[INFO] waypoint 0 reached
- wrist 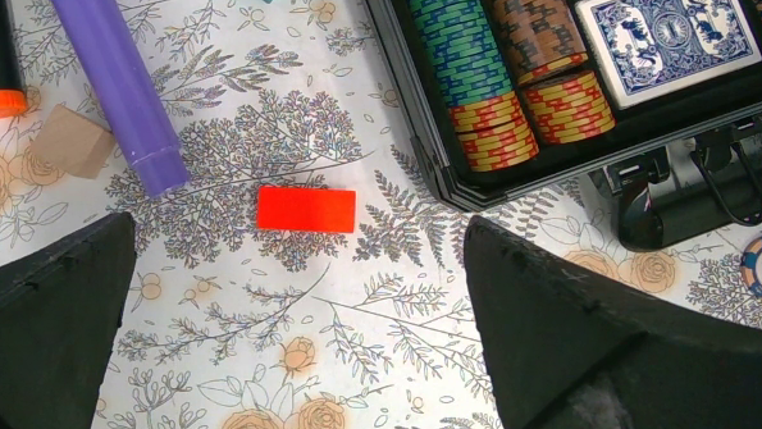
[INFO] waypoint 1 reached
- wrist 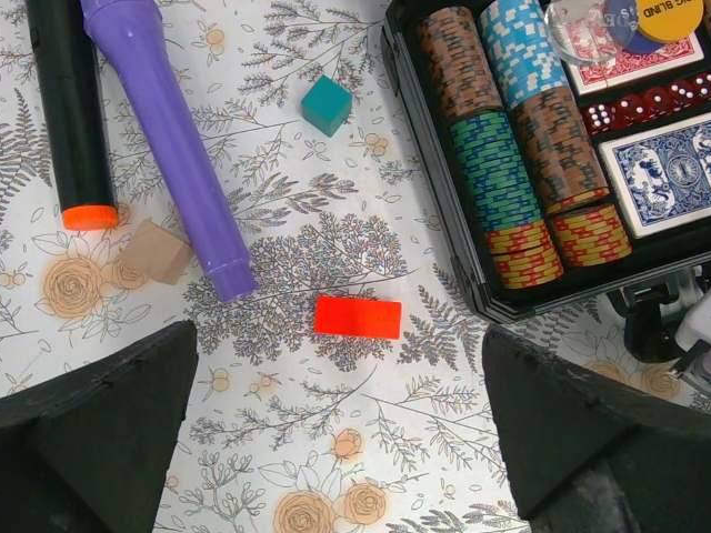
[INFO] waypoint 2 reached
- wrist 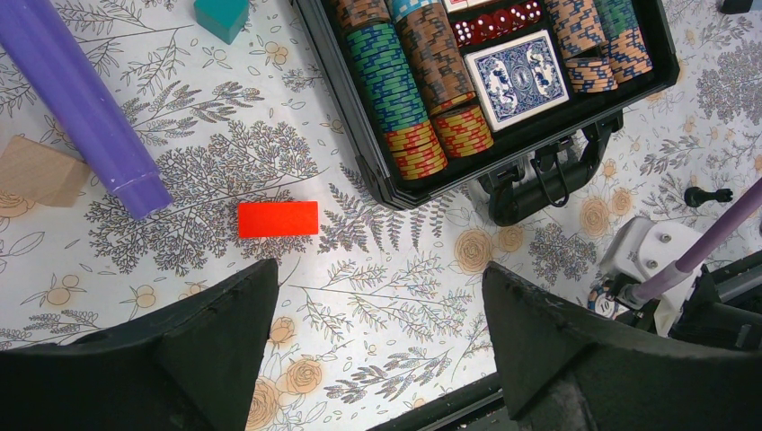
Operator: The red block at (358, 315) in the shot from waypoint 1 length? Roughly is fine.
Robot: 2 inches
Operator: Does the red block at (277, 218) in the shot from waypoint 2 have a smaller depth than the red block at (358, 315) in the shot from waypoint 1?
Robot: Yes
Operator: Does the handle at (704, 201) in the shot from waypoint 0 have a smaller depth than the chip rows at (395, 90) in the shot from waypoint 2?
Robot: No
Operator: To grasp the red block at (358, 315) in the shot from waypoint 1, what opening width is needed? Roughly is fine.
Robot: 1 inch
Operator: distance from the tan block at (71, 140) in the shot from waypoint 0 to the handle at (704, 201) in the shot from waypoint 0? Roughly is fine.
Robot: 14 inches
